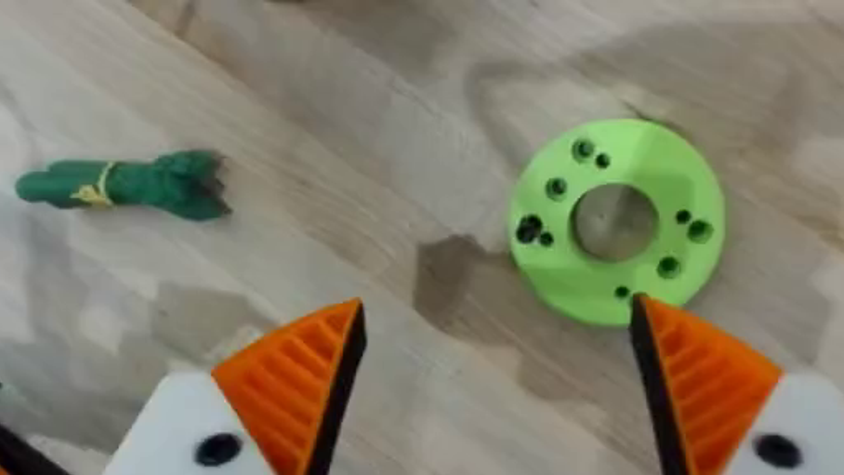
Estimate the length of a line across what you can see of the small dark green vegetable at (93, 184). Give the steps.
True size ≈ 10.1 cm
Endpoints: (15, 184), (221, 184)
Apparent size = 221 - 15 = 206 px
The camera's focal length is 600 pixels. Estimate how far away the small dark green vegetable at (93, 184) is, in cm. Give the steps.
Depth = focal length * true size / apparent size = 600 * 10.1 / 206 = 29.4 cm
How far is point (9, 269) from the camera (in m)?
0.357
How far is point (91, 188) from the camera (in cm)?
30.0
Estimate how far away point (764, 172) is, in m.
0.254
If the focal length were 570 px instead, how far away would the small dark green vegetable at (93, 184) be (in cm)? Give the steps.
Depth = focal length * true size / apparent size = 570 * 10.1 / 206 = 27.9 cm
